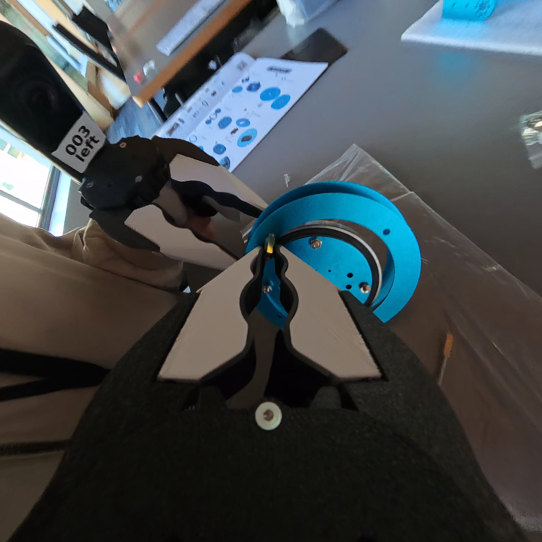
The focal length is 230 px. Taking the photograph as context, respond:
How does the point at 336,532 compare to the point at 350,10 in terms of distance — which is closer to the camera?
the point at 336,532

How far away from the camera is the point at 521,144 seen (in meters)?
0.191

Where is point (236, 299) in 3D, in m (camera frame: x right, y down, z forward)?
(-0.014, 0.011, 0.091)

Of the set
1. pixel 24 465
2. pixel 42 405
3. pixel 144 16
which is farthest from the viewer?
pixel 144 16

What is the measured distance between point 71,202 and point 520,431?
3.156 meters

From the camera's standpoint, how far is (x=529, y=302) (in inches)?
5.97

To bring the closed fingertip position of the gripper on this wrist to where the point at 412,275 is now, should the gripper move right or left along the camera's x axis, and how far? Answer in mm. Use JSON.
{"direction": "right", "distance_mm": 90}

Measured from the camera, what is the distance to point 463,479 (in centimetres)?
4.5

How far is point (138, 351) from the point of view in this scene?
70mm

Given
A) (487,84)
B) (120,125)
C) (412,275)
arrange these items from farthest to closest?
(120,125) > (487,84) > (412,275)

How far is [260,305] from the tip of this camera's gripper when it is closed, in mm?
45

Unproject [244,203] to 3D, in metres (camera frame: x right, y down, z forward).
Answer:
(-0.019, -0.048, 0.163)

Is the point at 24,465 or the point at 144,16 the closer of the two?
the point at 24,465

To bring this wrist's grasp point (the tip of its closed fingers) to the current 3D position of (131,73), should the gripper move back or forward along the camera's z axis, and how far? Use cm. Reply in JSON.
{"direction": "forward", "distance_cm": 83.7}

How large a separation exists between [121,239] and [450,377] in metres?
0.251

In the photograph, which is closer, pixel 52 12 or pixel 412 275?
pixel 412 275

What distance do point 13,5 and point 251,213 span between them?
5.603 meters

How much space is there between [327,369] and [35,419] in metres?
0.253

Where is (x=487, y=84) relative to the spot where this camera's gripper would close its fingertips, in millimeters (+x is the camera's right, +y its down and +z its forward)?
(216, -171, 74)

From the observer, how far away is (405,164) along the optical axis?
0.234m

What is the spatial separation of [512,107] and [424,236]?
146 mm

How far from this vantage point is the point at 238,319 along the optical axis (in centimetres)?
8.2

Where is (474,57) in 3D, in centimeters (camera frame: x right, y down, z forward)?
(22.0, -23.1, 24.6)

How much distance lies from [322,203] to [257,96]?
1.330 feet

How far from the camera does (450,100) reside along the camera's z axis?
9.39 inches

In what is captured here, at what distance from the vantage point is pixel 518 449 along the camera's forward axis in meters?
0.130

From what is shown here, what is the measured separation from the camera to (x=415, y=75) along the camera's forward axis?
27.3cm
